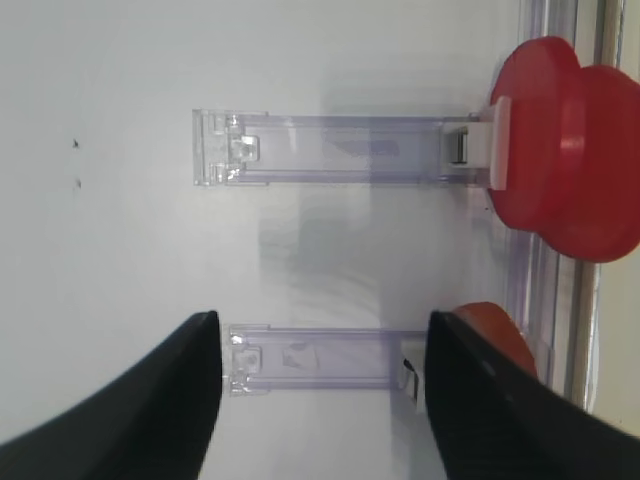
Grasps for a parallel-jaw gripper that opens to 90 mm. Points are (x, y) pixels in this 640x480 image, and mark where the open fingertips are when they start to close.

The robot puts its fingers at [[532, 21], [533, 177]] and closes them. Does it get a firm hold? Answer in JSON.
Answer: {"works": false, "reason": "finger_hits_object"}

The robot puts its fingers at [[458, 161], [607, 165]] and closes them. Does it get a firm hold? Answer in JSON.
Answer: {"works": true}

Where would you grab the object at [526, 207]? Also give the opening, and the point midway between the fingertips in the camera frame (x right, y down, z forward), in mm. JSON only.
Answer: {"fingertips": [[469, 200], [593, 74]], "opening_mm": 70, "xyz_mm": [86, -33, 203]}

